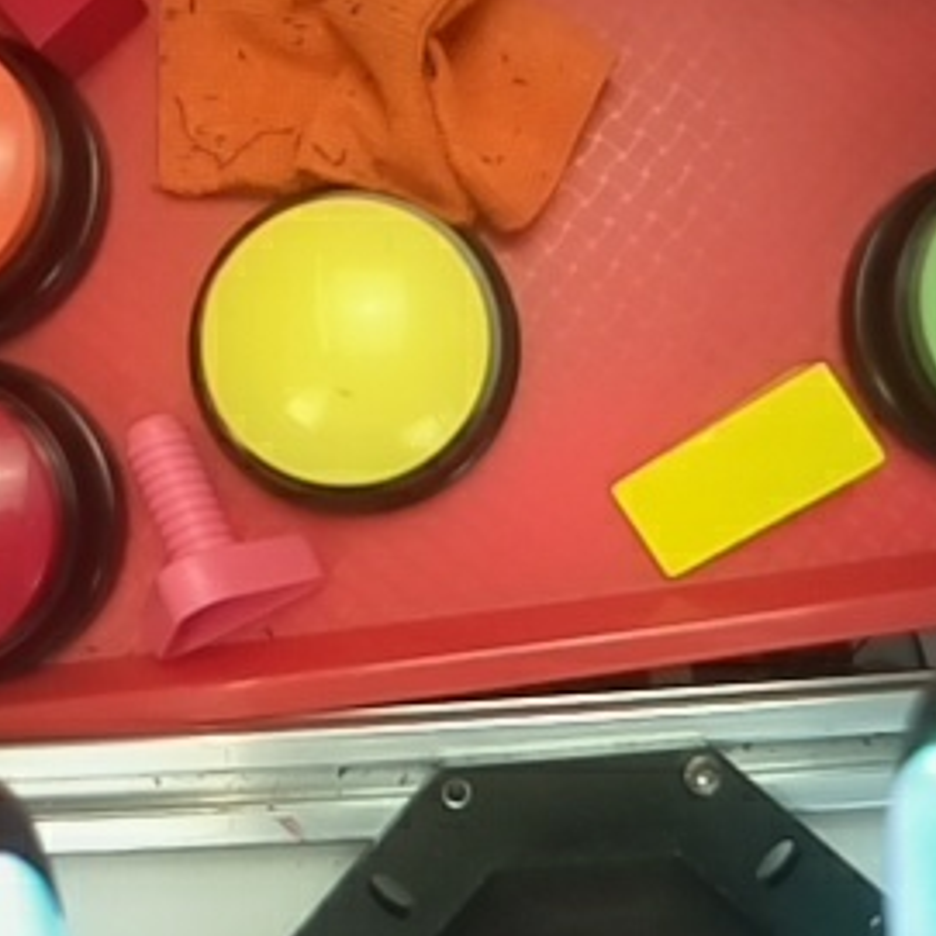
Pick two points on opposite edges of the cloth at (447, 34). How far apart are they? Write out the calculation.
Physical span ≈ 12.2 cm
Edges: (165, 4), (607, 52)
Apparent span = √((607 - 165)² + (52 - 4)²) = 445 px
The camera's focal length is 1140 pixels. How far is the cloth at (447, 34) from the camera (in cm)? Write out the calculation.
Distance = focal length · physical span / apparent span = 1140 · 12.2 / 445 = 31.3 cm
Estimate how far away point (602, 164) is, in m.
0.313
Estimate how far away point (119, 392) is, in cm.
30.8
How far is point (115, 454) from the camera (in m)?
0.307
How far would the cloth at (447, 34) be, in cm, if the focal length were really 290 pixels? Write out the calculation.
Distance = focal length · physical span / apparent span = 290 · 12.2 / 445 = 8.0 cm
